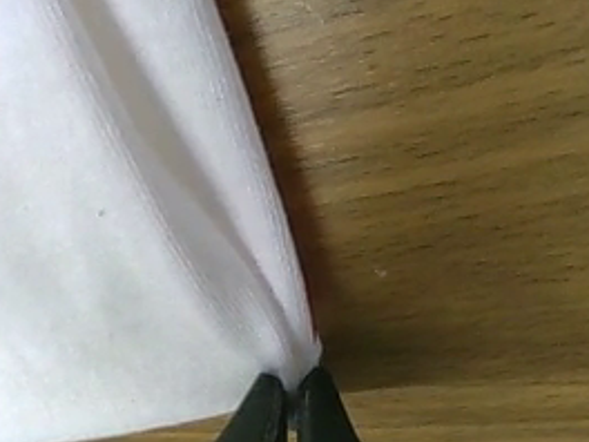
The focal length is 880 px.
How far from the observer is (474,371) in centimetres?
13.9

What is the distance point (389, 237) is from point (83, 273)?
50mm

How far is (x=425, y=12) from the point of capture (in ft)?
0.335

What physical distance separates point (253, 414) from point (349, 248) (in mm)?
28

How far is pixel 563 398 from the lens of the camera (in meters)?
0.138

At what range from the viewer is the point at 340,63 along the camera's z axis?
4.30 inches

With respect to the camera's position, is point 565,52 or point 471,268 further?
point 471,268

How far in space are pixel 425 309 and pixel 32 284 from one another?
65 mm

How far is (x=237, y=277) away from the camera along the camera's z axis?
0.134 m

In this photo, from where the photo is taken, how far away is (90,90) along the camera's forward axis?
0.118 metres

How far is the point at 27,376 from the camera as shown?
0.536ft

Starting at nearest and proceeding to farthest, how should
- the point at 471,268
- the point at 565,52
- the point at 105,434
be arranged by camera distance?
the point at 565,52, the point at 471,268, the point at 105,434

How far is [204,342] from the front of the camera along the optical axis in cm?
14.5

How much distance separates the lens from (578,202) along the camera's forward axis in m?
0.113

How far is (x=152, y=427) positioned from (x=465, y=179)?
86 millimetres

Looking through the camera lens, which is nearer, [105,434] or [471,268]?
[471,268]

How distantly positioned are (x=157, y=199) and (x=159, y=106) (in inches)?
0.62

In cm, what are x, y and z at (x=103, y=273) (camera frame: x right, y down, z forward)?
(-3.0, 0.8, 13.9)

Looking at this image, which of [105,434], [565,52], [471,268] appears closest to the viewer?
[565,52]

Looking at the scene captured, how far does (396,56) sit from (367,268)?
0.036 meters

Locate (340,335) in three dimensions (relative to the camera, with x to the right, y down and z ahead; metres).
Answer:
(0.008, 0.019, 0.142)

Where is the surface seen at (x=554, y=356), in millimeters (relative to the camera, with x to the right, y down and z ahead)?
(40, 21, 133)

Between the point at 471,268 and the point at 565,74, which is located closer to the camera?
the point at 565,74
